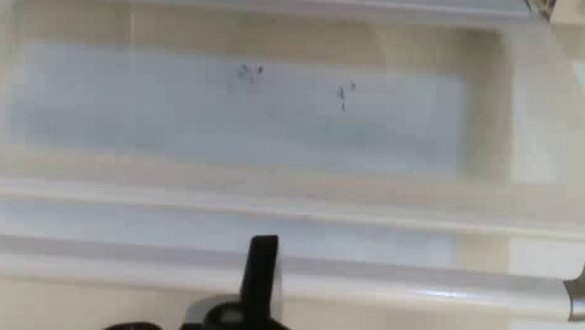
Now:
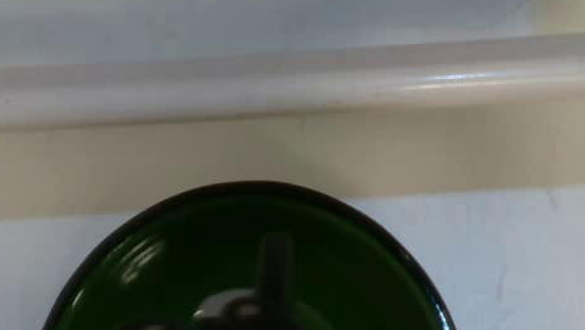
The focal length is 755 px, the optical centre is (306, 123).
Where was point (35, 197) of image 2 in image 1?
[68, 327]
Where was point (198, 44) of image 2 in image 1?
[207, 227]
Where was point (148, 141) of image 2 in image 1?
[158, 295]
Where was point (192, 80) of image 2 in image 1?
[203, 267]
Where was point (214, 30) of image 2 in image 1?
[220, 218]
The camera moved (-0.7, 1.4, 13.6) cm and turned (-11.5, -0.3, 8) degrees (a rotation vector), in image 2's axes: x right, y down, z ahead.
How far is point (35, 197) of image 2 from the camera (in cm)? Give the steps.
In image 1: (68, 327)
Lens distortion: small
Without the rotation = (68, 327) rotated by (11.5, 0.3, -8) degrees = (100, 200)
Parallax in x = 100 - 35 = 65 px
Pixels from centre = 100 - 306 = -206 px
Depth = (focal length * move right - pixels from centre * move ahead) / parallax = (755 * (-0.7) - (-206) * 13.6) / 65 = (-528.5 - (-2801.6)) / 65 = 2273.1 / 65 = 35.0 cm
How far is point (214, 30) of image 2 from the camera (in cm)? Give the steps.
In image 1: (220, 218)
Lens distortion: small
Without the rotation = (220, 218) rotated by (11.5, 0.3, -8) degrees = (228, 77)
Parallax in y = 77 - 30 = 47 px
Pixels from centre = 77 - 123 = -46 px
Depth = (focal length * move down - pixels from centre * move ahead) / parallax = (755 * 1.4 - (-46) * 13.6) / 47 = (1057 - (-625.6)) / 47 = 1682.6 / 47 = 35.8 cm
